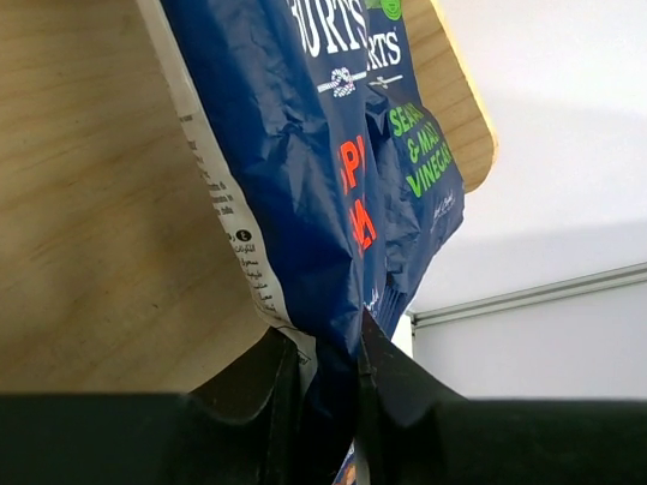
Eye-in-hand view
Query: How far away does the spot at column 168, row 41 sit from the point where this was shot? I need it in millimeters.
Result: It's 77 millimeters away.
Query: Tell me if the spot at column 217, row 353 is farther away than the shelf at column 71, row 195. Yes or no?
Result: yes
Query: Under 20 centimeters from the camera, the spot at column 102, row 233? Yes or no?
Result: yes
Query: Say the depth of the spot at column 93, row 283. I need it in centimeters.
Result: The spot at column 93, row 283 sits about 13.8 centimeters away.
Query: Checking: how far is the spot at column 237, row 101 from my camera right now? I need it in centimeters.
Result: Its depth is about 8.0 centimeters.
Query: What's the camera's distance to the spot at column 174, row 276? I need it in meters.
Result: Estimated at 0.161 meters.
